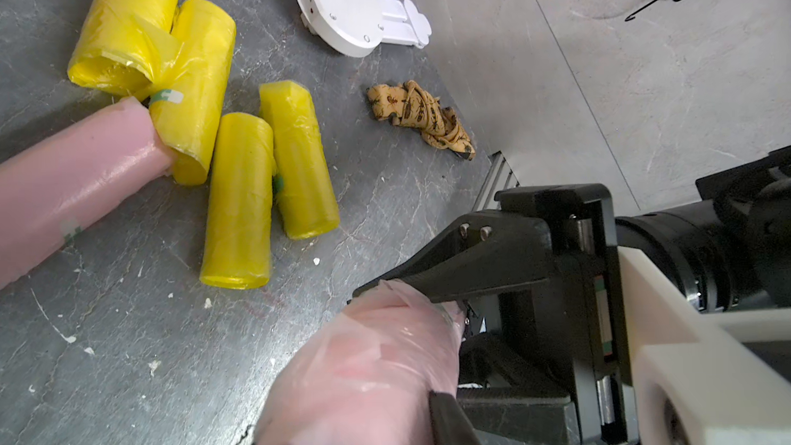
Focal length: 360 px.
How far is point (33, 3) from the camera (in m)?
0.26
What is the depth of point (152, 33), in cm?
25.8
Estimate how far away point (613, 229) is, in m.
0.13
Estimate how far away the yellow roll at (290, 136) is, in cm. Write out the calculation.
Physical span ≈ 13.9 cm
Opposite edges: (278, 81), (314, 236)
Span in pixels = sqrt((314 - 278)^2 + (236 - 81)^2) = 159 px
Depth = focal length * physical span / span in pixels = 360 * 13.9 / 159 = 31.5 cm
